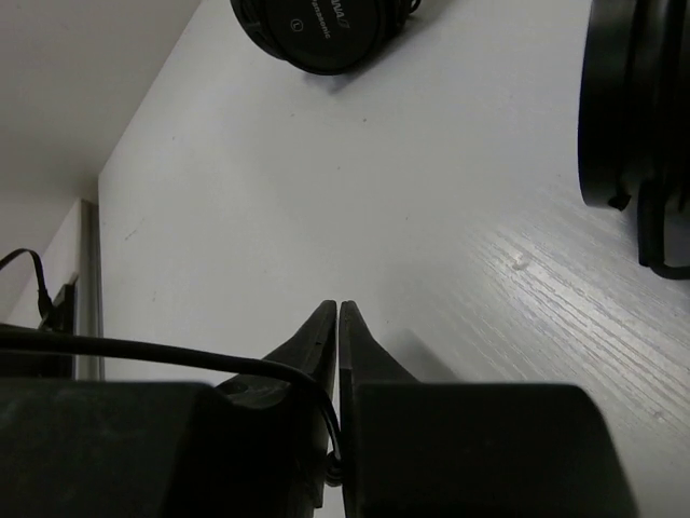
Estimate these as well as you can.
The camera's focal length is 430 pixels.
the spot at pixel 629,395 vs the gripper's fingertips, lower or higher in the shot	lower
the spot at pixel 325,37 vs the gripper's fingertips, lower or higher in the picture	higher
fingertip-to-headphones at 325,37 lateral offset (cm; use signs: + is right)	-1.1
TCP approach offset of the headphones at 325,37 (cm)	15.2
